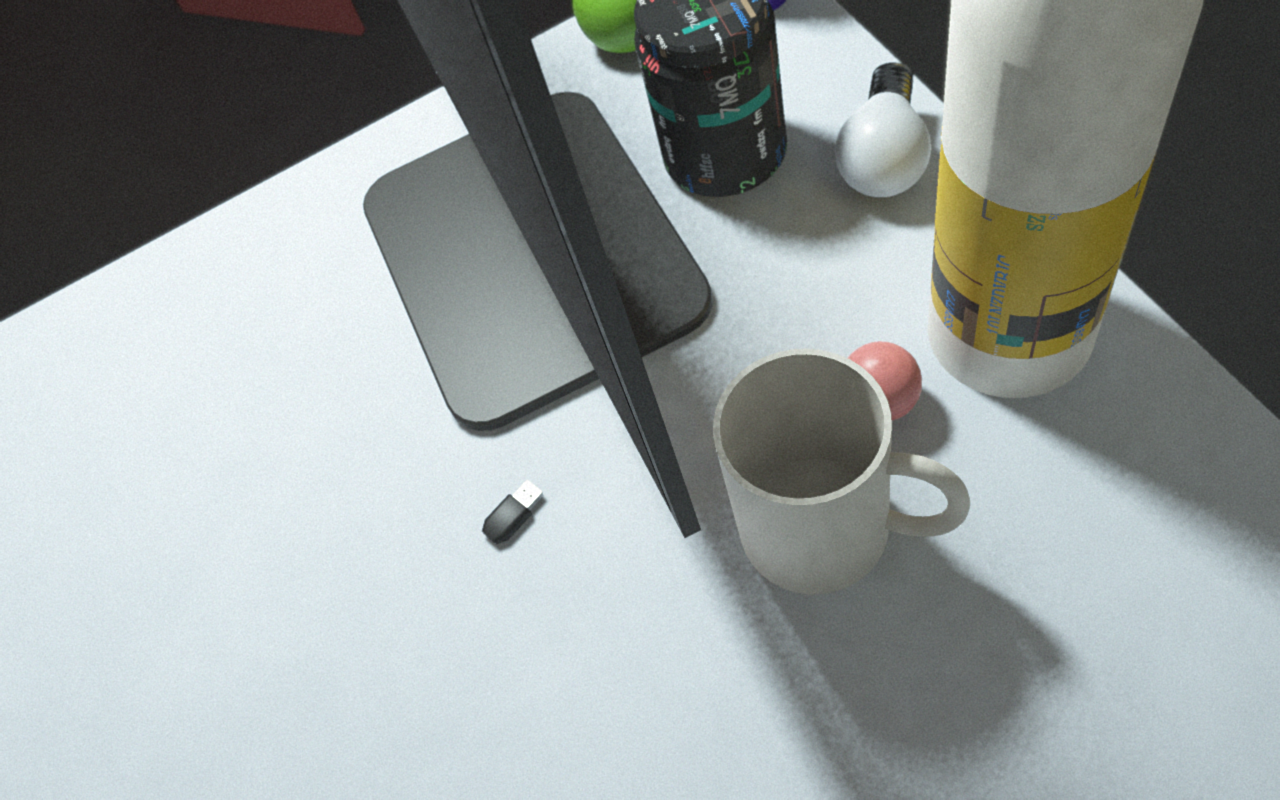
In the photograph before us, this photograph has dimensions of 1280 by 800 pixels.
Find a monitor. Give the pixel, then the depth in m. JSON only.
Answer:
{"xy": [490, 269], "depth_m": 0.683}

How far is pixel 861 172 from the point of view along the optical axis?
635 mm

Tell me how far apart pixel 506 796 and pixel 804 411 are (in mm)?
236

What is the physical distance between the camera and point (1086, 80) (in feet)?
1.283

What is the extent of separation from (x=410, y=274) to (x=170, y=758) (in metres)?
0.307

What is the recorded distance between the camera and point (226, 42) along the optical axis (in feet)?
5.951

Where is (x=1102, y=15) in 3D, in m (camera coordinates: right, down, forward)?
(0.158, -0.131, 0.378)

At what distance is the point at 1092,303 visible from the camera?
524mm

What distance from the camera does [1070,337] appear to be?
21.34 inches

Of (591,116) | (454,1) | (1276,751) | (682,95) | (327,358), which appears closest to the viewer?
(454,1)

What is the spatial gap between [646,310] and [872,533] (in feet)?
0.664

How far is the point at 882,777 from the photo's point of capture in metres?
0.507

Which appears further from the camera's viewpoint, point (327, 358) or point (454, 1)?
point (327, 358)

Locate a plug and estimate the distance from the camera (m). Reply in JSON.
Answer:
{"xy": [511, 513], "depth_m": 0.599}

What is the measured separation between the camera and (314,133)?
1.669 meters

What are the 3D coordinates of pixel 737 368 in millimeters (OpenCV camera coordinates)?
(55, -18, 628)

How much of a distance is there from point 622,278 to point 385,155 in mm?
216

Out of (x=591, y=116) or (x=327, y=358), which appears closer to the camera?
(x=327, y=358)

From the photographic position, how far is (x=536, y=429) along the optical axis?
24.89 inches
